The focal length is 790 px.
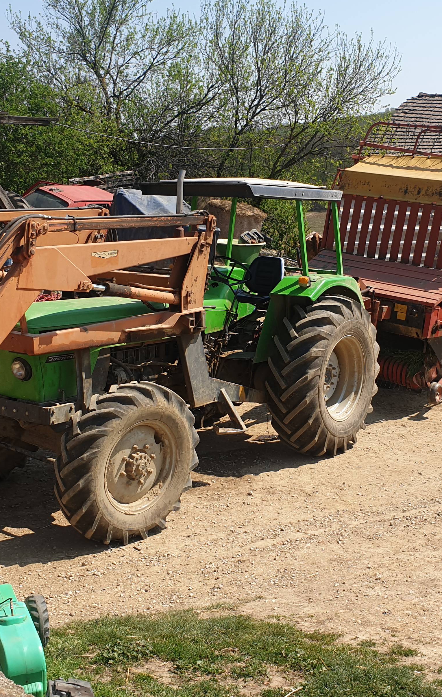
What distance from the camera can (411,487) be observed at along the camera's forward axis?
6419 millimetres

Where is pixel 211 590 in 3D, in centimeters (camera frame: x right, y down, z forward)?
(-6, 145, 469)

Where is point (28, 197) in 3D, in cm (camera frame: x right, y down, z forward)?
(-350, -274, 1429)

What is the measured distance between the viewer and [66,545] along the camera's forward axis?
5172 millimetres

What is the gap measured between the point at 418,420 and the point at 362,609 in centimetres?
412

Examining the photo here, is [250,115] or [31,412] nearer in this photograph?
[31,412]

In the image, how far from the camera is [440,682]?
3582mm

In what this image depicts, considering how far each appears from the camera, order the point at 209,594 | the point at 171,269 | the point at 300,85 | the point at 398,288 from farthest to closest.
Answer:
the point at 300,85 > the point at 398,288 > the point at 171,269 > the point at 209,594

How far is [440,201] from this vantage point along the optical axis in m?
8.69

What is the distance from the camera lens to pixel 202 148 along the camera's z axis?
2011 cm

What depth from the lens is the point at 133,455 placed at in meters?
5.22

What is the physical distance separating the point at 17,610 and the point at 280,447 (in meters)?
4.08

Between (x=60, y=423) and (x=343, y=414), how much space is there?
3061 millimetres

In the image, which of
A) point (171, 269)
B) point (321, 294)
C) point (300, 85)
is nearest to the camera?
point (171, 269)

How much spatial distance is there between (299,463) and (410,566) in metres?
2.00

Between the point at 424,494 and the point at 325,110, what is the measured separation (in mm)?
15902

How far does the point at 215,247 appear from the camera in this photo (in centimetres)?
657

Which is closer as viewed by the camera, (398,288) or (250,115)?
(398,288)

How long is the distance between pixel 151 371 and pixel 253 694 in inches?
116

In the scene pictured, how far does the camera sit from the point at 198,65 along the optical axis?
2006cm

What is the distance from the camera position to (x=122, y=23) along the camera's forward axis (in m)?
21.4

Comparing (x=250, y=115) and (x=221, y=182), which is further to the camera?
(x=250, y=115)

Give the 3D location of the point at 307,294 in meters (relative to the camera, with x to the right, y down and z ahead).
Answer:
(0.74, -0.46, 6.74)
